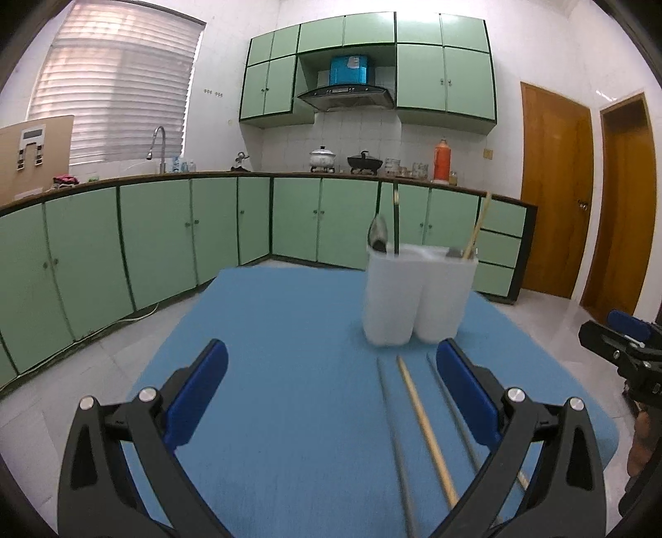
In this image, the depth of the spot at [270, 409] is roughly 0.7 feet.
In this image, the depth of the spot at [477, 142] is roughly 6.0 feet.
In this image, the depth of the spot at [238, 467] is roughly 0.5 feet.
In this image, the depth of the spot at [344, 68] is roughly 5.8 feet.
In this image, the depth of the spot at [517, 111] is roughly 5.0 feet.
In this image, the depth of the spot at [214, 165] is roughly 6.7 feet.
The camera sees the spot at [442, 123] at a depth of 5.8 feet.
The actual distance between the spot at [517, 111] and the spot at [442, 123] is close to 2.8 feet.
